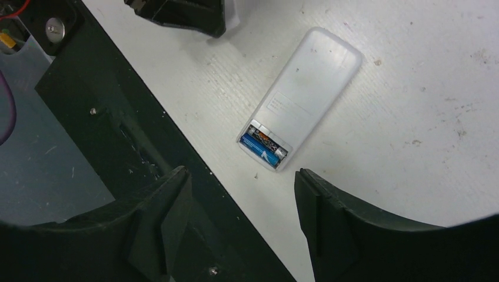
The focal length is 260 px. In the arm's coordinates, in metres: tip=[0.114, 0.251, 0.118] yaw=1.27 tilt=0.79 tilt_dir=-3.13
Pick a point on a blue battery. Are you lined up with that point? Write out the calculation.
Blue battery: pixel (255, 146)
Where the gripper would land, going straight down: (275, 146)
Gap right in the image ≈ -0.019 m
Gap up in the image ≈ -0.002 m
Image right, in the arm's axes = (cos(yaw), sin(yaw)) = (cos(1.27), sin(1.27)) = (0.296, 0.955)
Image up, in the arm's axes = (-sin(yaw), cos(yaw)) = (-0.955, 0.296)
Move = gap right × image right + gap up × image up = -0.019 × (0.296, 0.955) + (-0.002) × (-0.955, 0.296) = (-0.004, -0.019) m
Target = tip + move = (0.114, 0.251) + (-0.004, -0.019) = (0.110, 0.232) m
Distance to move = √((-0.004)² + (-0.019)²) = 0.019 m
Lined up (within 0.02 m)? 0.019 < 0.02, so yes
